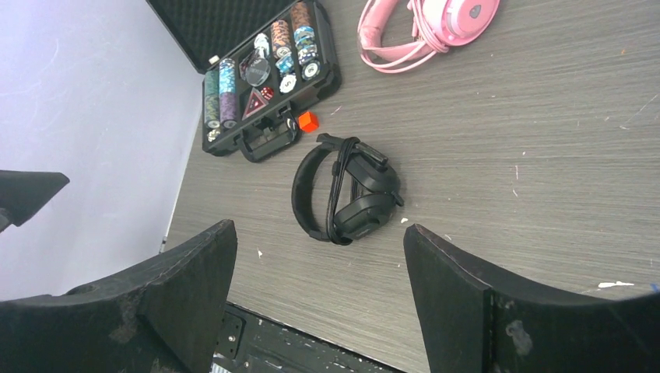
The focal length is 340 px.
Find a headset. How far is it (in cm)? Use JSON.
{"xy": [351, 221], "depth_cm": 45.1}
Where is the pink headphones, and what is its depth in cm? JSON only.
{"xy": [450, 21], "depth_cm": 43.4}
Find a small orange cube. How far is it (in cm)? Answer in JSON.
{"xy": [308, 120], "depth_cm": 59.9}
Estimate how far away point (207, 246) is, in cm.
11.5
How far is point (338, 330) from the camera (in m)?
0.49
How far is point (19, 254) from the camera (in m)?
0.65
